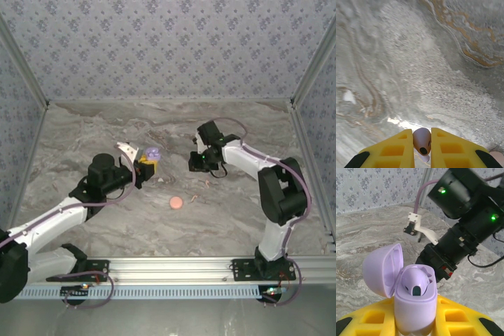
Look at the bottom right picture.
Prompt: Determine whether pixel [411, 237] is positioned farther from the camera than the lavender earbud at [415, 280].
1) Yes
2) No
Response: 1

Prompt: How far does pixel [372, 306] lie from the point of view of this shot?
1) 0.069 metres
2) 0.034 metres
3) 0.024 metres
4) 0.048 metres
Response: 1

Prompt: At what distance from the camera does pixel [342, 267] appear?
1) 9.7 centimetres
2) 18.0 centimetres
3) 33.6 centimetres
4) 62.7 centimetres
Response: 3

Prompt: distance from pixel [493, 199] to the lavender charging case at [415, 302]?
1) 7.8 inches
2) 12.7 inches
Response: 1

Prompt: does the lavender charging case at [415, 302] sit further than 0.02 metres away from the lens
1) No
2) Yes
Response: 2

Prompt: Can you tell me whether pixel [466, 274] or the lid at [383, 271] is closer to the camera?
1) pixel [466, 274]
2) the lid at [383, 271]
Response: 2

